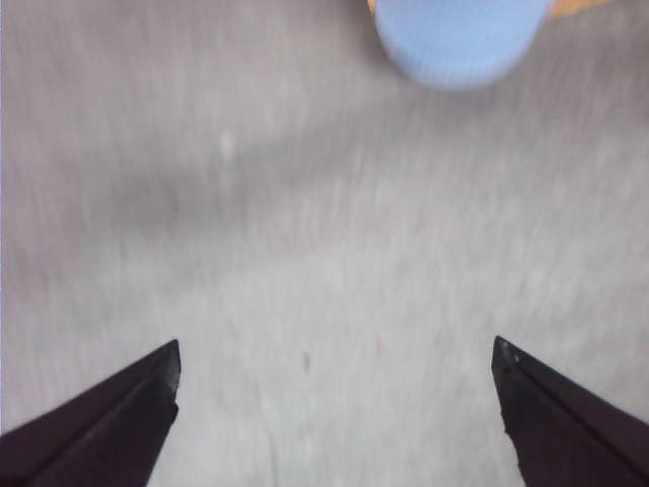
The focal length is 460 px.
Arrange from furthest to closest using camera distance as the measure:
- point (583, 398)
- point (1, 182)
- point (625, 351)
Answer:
1. point (625, 351)
2. point (1, 182)
3. point (583, 398)

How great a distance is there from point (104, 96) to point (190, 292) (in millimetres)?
122

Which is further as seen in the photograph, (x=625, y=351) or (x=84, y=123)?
(x=625, y=351)

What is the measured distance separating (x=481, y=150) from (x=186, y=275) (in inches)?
7.55

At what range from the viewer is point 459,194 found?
0.922ft

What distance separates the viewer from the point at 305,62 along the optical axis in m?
0.274

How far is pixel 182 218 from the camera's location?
26.8cm

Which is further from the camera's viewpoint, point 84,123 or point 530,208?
point 530,208

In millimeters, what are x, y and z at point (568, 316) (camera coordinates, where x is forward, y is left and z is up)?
(286, -142, -45)

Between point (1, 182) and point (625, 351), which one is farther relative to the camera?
point (625, 351)

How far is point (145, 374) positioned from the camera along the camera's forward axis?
104 millimetres

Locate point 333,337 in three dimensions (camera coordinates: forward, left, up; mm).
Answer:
(275, 3, -57)

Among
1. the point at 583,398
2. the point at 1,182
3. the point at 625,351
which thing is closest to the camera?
the point at 583,398

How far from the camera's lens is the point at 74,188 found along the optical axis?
10.36 inches

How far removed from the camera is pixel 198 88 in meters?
0.269

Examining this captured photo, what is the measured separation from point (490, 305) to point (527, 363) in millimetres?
179

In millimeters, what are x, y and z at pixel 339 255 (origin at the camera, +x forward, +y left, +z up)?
(275, -1, -7)

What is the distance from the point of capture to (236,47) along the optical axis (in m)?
0.271

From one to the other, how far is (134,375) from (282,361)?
17.5 centimetres

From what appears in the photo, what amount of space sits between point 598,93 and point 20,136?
343 millimetres

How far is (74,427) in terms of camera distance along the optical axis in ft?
0.270

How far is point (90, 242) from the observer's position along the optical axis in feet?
0.866

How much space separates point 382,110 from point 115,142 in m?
0.157
